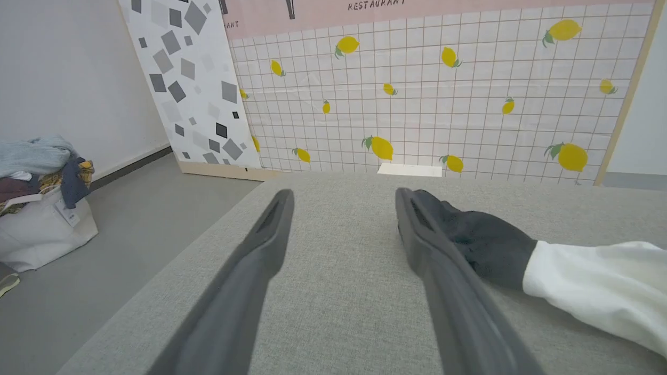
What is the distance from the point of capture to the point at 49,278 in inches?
34.93

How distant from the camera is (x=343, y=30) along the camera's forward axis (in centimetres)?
84.0

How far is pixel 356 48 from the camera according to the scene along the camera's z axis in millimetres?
854

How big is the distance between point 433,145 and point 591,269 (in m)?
0.776

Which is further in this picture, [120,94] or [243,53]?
[120,94]

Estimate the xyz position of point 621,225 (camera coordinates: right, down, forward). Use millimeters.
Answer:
(334, 45, 289)

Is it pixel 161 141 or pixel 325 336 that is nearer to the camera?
pixel 325 336

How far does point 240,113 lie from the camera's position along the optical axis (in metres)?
1.143

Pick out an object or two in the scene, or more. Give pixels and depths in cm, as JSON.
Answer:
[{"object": "white panel", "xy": [447, 103], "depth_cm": 84.8}, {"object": "white board", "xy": [191, 76], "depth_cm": 113.0}]

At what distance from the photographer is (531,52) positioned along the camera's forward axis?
27.69 inches

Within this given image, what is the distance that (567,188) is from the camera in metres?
0.373

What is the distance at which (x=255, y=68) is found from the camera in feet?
3.329

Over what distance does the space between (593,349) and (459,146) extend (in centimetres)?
80.4

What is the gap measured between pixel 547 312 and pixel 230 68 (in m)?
1.183

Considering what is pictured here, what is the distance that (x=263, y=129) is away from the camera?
1147 mm

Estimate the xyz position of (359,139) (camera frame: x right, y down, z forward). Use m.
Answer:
(0.099, -0.190, 1.019)

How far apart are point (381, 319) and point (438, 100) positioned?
0.800 meters

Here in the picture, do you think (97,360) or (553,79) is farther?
(553,79)
